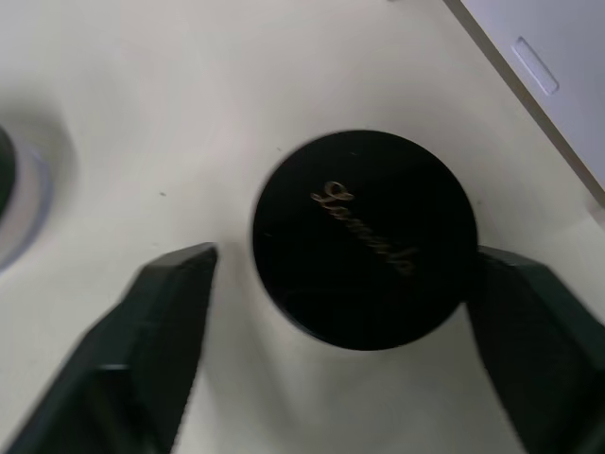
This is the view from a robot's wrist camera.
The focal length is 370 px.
distance from camera to the spot at pixel (x=29, y=189) - 11 cm
distance from the spot at pixel (x=216, y=383) to the spot at pixel (x=473, y=240) - 7 cm
lens-to-spot at pixel (x=26, y=271) distance - 10 cm
the spot at pixel (x=510, y=26) distance from lens - 12 cm
the spot at pixel (x=473, y=240) camera distance - 9 cm
sensor-to-spot at pixel (x=568, y=252) distance - 10 cm
the spot at pixel (x=216, y=383) camera depth - 9 cm
